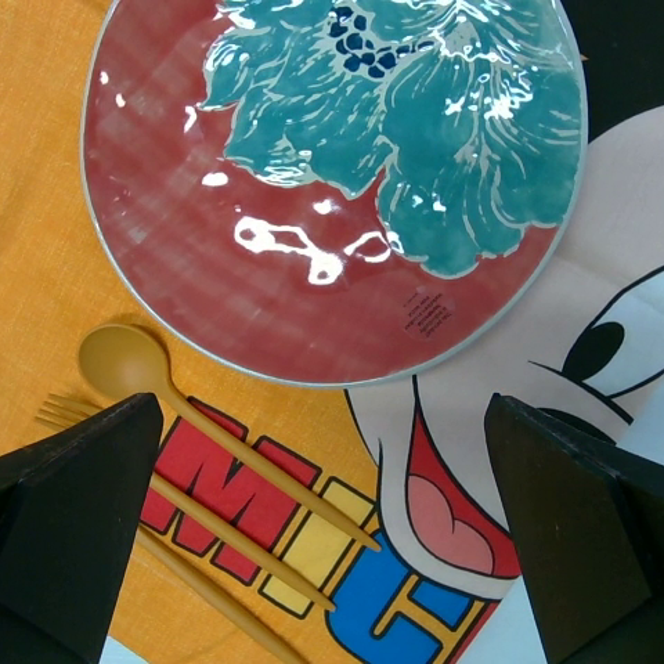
The fingertips would draw even with the plate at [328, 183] after a forward move of 13.0cm.
The left/right displacement of the plate relative to the tool tip is 0.3cm to the right.
